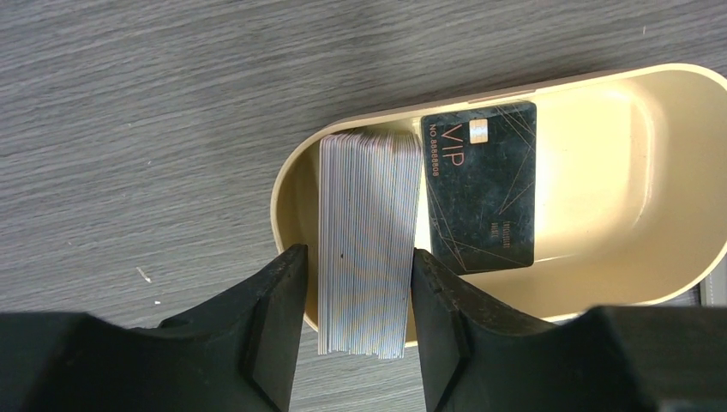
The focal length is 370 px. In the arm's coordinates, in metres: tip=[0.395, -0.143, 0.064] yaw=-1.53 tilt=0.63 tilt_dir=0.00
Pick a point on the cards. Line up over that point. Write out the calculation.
Cards: at (369, 215)
Spot straight below the gripper: (357, 252)
Error right in the image: about 0.004 m
Error up in the image: about 0.019 m
Image right, in the arm's axes = (cos(yaw), sin(yaw)) = (cos(-1.53), sin(-1.53)) = (0.041, -0.999)
Image up, in the arm's axes = (-sin(yaw), cos(yaw)) = (0.999, 0.041)
Move = error right * image right + error up * image up = 0.004 * (0.041, -0.999) + 0.019 * (0.999, 0.041) = (0.019, -0.003) m
Target = tip + move = (0.395, -0.143) + (0.019, -0.003) = (0.414, -0.146) m
Length of the move = sqrt(0.019^2 + (-0.003)^2) = 0.019 m
Lined up before the move (within 0.02 m)? 0.019 < 0.02, so yes
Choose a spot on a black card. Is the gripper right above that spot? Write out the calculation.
Black card: at (481, 184)
Spot straight below the gripper: (357, 252)
Error right in the image: about 0.061 m
Error up in the image: about 0.021 m
Image right, in the arm's axes = (cos(yaw), sin(yaw)) = (cos(-1.53), sin(-1.53)) = (0.041, -0.999)
Image up, in the arm's axes = (-sin(yaw), cos(yaw)) = (0.999, 0.041)
Move = error right * image right + error up * image up = 0.061 * (0.041, -0.999) + 0.021 * (0.999, 0.041) = (0.023, -0.060) m
Target = tip + move = (0.395, -0.143) + (0.023, -0.060) = (0.418, -0.203) m
Length of the move = sqrt(0.023^2 + (-0.060)^2) = 0.064 m
Lined up (within 0.02 m)? 0.064 >= 0.02, so no
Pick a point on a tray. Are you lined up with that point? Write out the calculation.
Tray: at (617, 94)
Spot straight below the gripper: (357, 252)
Error right in the image: about 0.124 m
Error up in the image: about 0.063 m
Image right, in the arm's axes = (cos(yaw), sin(yaw)) = (cos(-1.53), sin(-1.53)) = (0.041, -0.999)
Image up, in the arm's axes = (-sin(yaw), cos(yaw)) = (0.999, 0.041)
Move = error right * image right + error up * image up = 0.124 * (0.041, -0.999) + 0.063 * (0.999, 0.041) = (0.068, -0.121) m
Target = tip + move = (0.395, -0.143) + (0.068, -0.121) = (0.463, -0.264) m
Length of the move = sqrt(0.068^2 + (-0.121)^2) = 0.139 m
Lined up (within 0.02 m)? 0.139 >= 0.02, so no
